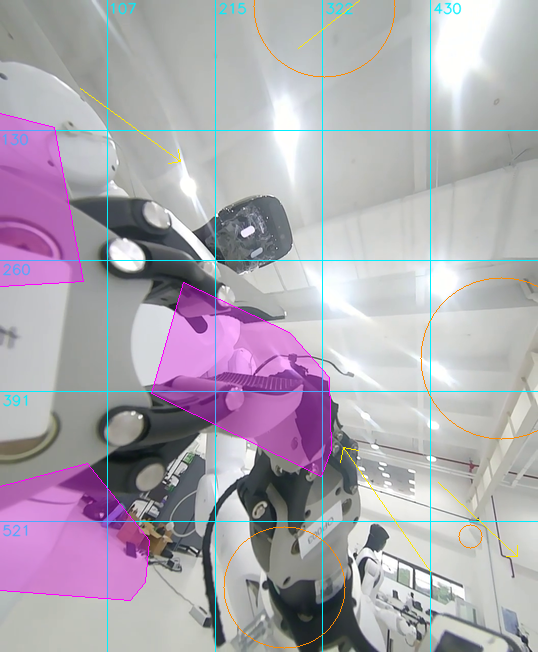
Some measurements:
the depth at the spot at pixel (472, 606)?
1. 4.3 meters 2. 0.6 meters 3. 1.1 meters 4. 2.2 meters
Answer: 1. 4.3 meters
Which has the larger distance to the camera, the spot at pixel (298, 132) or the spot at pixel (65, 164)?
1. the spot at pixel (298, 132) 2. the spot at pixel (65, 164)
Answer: 1. the spot at pixel (298, 132)
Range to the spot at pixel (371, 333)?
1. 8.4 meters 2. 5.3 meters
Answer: 2. 5.3 meters
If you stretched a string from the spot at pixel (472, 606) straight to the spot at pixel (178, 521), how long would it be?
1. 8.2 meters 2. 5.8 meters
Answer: 2. 5.8 meters
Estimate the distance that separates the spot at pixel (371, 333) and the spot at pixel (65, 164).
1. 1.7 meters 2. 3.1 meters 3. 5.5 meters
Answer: 3. 5.5 meters
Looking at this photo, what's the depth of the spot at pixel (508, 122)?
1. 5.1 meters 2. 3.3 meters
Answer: 2. 3.3 meters
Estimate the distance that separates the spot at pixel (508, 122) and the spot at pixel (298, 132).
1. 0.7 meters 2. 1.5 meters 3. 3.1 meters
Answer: 3. 3.1 meters
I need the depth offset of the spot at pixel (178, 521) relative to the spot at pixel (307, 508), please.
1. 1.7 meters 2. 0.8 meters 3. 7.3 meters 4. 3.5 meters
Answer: 4. 3.5 meters
